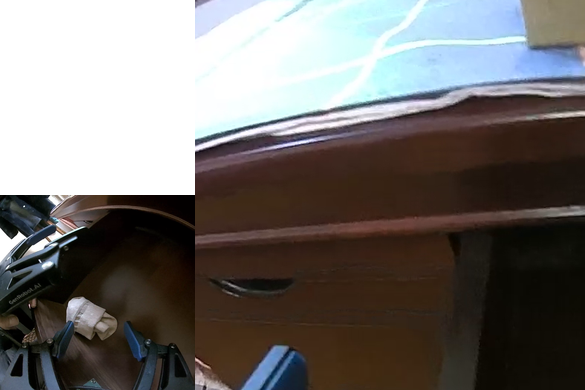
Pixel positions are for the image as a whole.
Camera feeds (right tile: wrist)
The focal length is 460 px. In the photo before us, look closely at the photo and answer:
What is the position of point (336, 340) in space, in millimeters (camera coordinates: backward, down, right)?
(-324, 105, -42)

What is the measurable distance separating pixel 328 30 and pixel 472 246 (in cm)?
18.0

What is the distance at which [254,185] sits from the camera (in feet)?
0.588

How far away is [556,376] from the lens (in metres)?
0.206

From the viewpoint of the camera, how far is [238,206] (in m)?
0.199

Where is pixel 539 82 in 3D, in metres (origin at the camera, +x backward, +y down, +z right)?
(-0.131, -0.035, 0.044)

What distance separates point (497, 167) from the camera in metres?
0.148

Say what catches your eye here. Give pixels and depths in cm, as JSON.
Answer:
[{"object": "bench", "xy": [405, 168], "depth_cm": 15.6}, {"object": "blue checked cloth", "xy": [346, 49], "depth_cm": 22.9}]

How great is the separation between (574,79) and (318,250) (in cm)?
17.4

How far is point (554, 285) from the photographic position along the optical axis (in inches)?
9.97

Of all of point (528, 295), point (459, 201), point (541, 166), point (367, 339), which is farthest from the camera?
point (367, 339)

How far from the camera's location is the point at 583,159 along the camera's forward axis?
13.7 centimetres

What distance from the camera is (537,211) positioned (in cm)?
16.3

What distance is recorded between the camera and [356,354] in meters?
0.329

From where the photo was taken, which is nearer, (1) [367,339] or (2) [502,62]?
(2) [502,62]

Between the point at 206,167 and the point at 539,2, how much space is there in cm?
14.5

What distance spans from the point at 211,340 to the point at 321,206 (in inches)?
10.66

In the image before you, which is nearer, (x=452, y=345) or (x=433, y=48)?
(x=452, y=345)
